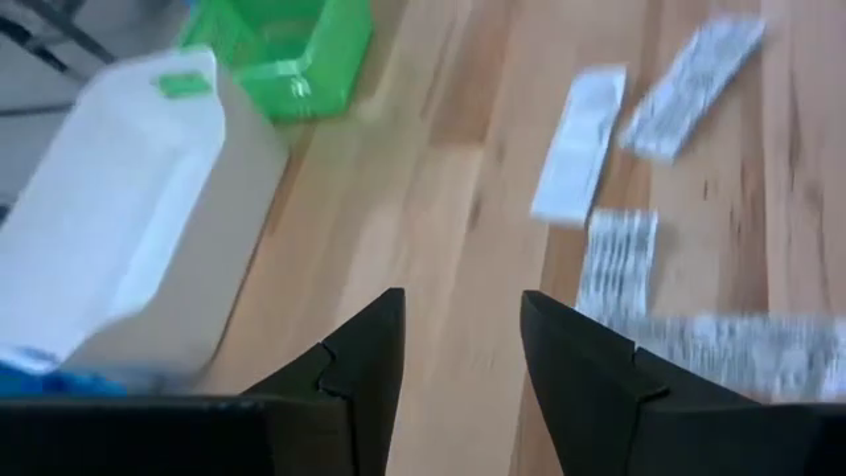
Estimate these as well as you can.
Input: Give your best guess for how wide the plain white sachet at (571, 172) is.
Output: 0.03 metres
